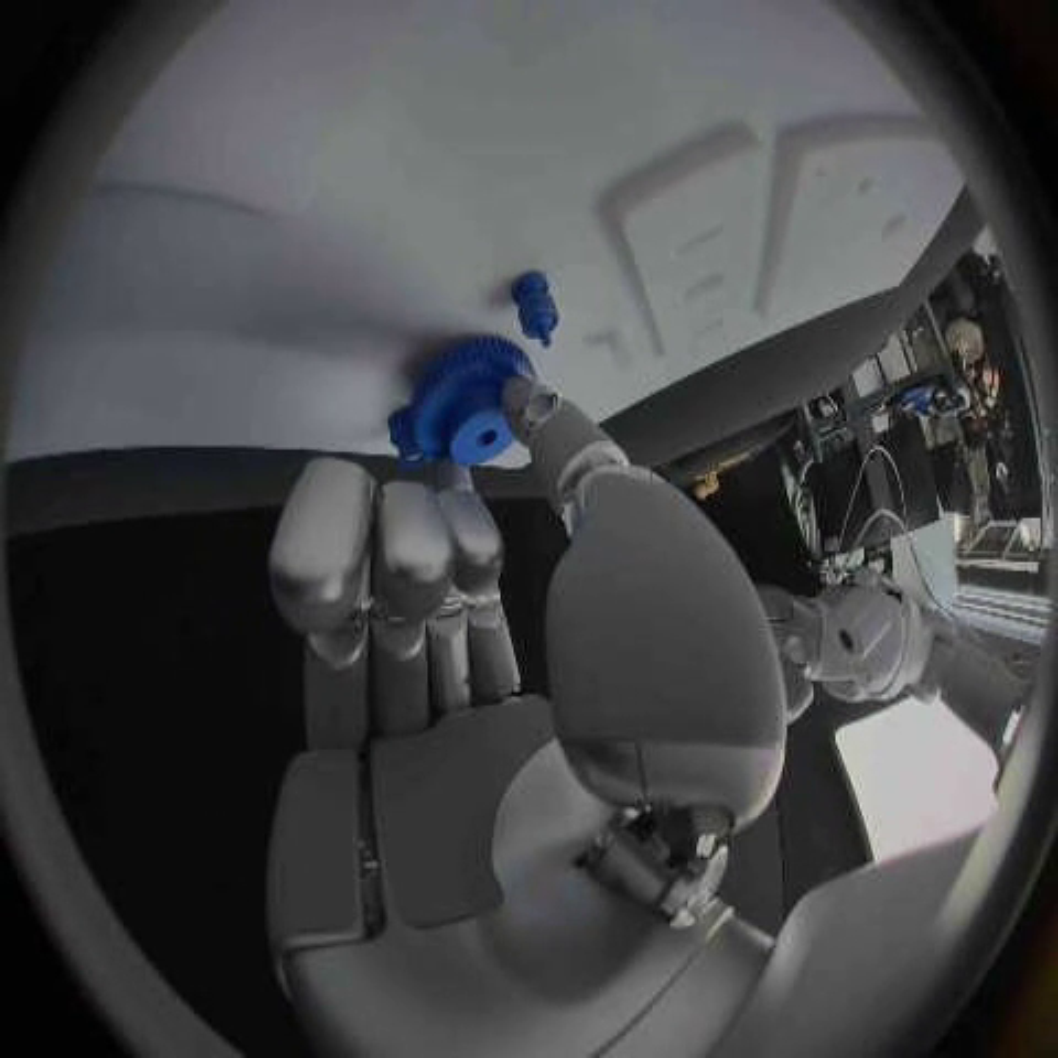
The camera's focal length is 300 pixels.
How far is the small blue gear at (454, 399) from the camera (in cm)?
12.5
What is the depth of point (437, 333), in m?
0.101
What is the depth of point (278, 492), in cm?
17.3
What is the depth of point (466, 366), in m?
0.107
